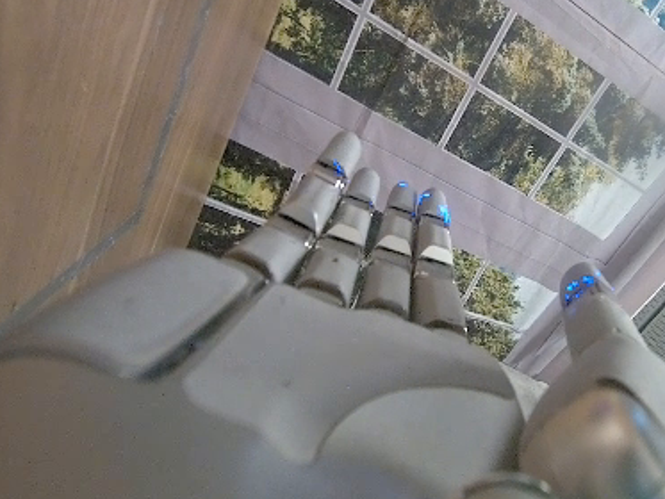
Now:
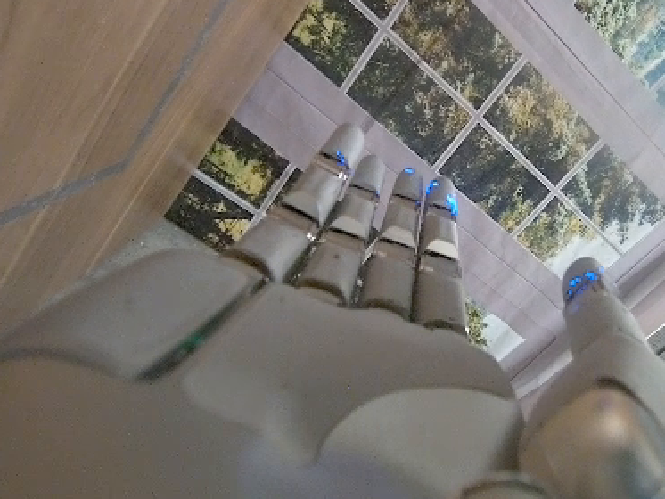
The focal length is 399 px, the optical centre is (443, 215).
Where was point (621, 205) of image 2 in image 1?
[636, 142]
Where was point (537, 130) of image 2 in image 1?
[538, 85]
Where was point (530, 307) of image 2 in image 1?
[559, 262]
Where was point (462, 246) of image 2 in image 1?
[481, 217]
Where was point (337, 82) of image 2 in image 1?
[327, 80]
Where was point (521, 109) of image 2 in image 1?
[518, 66]
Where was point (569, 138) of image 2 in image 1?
[572, 85]
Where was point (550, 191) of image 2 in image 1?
[560, 144]
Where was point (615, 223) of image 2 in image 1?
[633, 161]
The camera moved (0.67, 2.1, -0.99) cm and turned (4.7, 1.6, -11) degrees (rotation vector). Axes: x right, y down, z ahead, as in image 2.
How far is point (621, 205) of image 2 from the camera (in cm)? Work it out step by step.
Same point in image 1: (636, 142)
Lens distortion: small
Without the rotation = (636, 142) rotated by (-4.7, -1.6, 11) degrees = (628, 212)
Shift in x = 628 - 621 = 7 px, too small to triangulate
Depth by eye ≈ 74.3 cm
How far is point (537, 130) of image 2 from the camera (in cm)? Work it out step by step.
Same point in image 1: (538, 85)
Lens distortion: small, but non-square pixels can throw off triangulation
Depth by eye ≈ 68.6 cm
